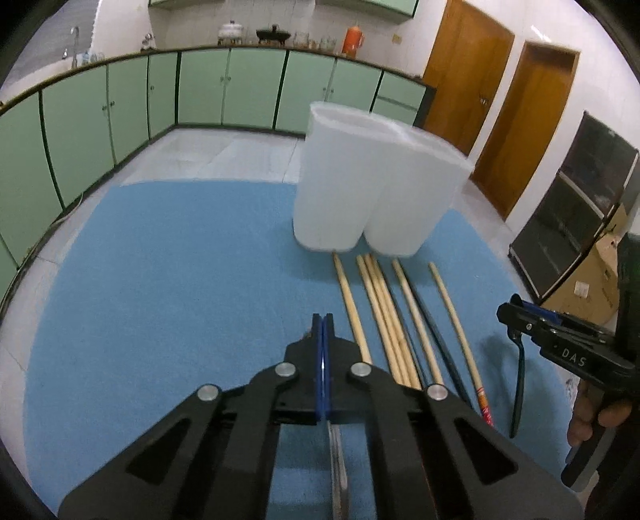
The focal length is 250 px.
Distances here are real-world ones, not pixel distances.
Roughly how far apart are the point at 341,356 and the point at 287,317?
92mm

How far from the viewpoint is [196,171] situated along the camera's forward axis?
1.23 m

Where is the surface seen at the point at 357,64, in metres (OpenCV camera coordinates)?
(0.263, -1.474, 1.377)

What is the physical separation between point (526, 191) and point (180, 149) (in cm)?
283.0

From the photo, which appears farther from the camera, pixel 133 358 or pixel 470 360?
pixel 470 360

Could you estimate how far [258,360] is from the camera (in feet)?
0.49

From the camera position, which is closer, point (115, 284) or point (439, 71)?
point (115, 284)

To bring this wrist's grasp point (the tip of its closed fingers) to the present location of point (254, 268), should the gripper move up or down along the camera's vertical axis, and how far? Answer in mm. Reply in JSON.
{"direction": "up", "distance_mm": 29}

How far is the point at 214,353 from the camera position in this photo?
0.14m

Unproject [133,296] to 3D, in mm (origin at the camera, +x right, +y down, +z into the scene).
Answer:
(-151, 28, 153)

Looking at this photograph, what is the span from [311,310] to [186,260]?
0.381ft

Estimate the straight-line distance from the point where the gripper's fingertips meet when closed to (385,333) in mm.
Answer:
72

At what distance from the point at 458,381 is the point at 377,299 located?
0.10 metres

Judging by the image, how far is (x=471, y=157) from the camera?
2.31 metres

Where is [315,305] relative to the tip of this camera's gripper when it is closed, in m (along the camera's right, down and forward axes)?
(-0.004, -0.001, 0.060)

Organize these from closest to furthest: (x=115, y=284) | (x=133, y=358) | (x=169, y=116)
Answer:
(x=133, y=358), (x=115, y=284), (x=169, y=116)

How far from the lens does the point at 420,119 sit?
166.5 centimetres

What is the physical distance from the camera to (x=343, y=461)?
0.367ft

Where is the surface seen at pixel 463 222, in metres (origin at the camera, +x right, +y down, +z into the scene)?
(0.239, -0.067, 0.362)

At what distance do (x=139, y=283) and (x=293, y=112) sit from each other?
1.96 meters

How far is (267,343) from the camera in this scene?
0.16 m

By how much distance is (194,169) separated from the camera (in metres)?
1.24

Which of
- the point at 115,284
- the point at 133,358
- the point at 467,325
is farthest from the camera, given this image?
the point at 467,325

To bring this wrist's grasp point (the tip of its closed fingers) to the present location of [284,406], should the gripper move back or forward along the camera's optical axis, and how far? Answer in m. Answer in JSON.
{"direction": "back", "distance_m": 0.065}

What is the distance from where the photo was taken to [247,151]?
4.977 ft

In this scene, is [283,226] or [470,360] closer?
[470,360]

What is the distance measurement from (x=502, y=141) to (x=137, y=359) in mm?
3163
